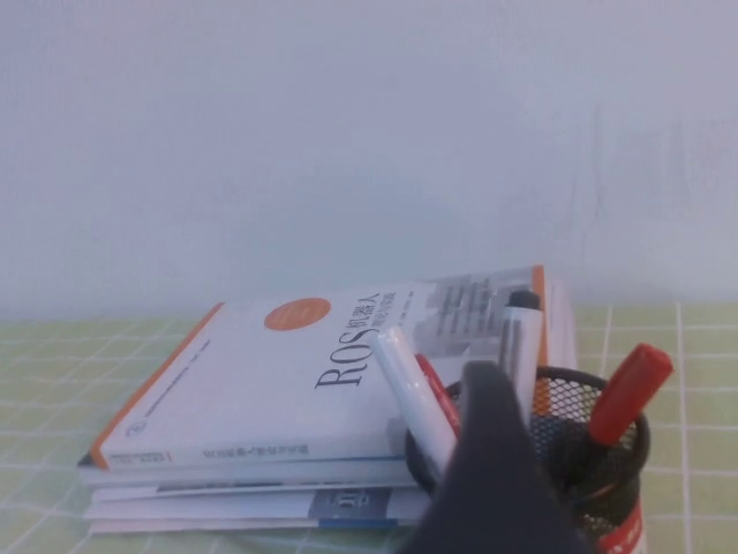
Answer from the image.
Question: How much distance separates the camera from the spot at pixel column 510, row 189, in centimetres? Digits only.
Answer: 56.8

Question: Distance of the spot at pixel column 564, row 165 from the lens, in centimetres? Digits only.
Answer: 54.3

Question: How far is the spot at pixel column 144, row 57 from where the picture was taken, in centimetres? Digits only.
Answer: 63.4

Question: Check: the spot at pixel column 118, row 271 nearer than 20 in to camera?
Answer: nope

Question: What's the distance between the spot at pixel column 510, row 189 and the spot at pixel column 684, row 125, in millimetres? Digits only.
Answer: 133

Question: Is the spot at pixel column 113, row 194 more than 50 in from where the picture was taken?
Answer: nope

